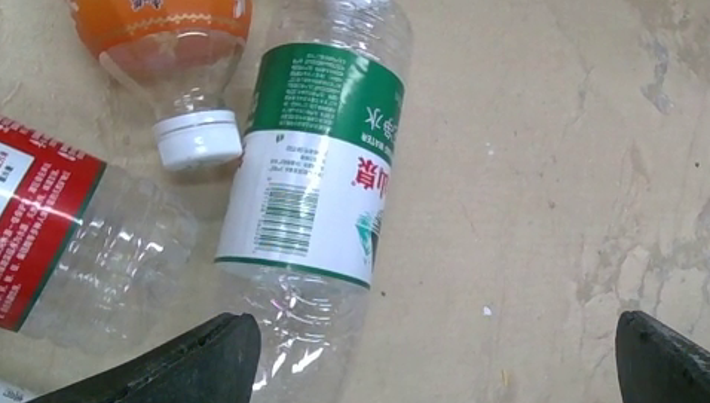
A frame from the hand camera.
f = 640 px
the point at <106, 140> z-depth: 279 millimetres
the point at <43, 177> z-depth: 211 millimetres
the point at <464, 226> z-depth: 354 millimetres
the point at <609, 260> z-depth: 404 millimetres
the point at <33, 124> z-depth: 268 millimetres
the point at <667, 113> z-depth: 454 millimetres
